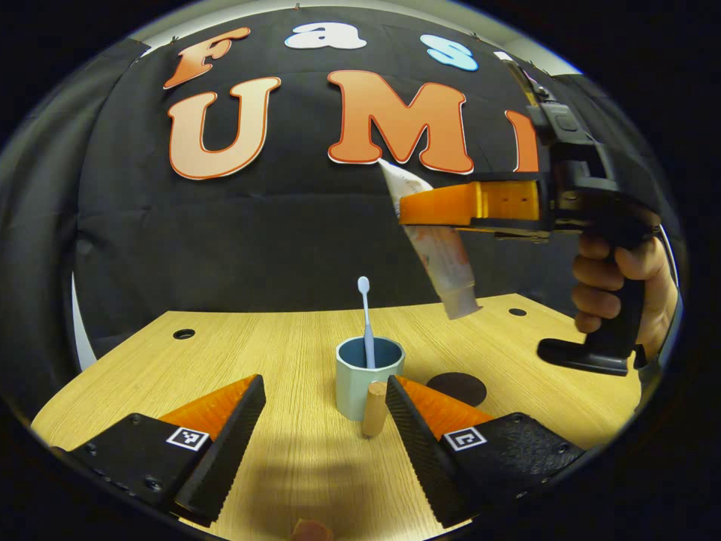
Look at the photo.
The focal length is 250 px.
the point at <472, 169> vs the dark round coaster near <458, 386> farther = point at <472, 169>
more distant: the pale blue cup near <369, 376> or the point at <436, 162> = point at <436, 162>
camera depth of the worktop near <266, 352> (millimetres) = 402
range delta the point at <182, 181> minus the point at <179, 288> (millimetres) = -84
